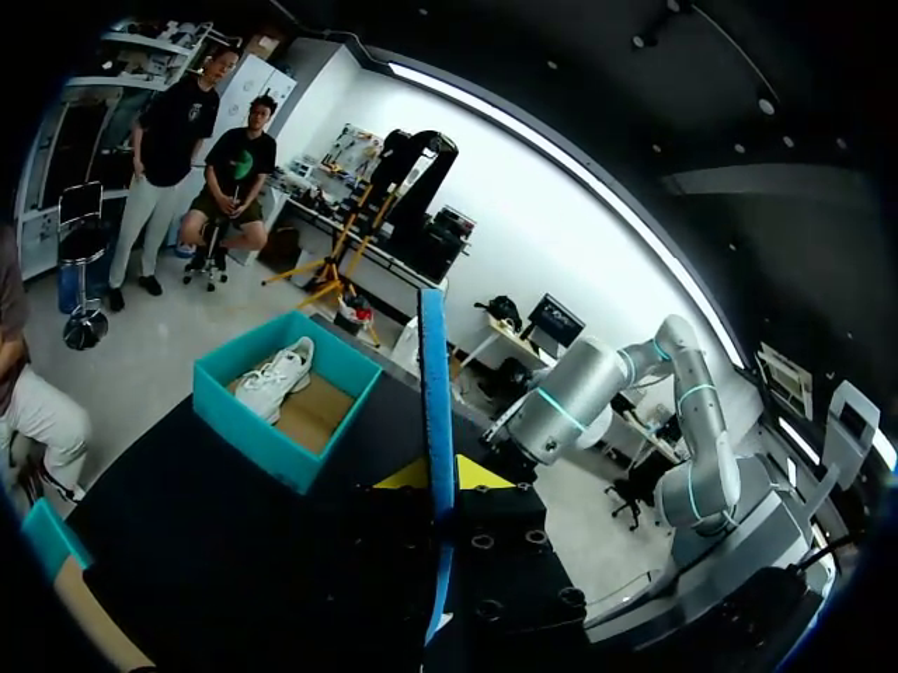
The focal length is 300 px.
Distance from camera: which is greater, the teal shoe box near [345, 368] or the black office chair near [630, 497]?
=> the black office chair
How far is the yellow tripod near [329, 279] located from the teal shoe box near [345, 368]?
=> around 218.0 centimetres
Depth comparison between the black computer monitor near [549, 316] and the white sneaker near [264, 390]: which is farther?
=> the black computer monitor
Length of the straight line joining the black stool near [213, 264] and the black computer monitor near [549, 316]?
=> around 326.3 centimetres
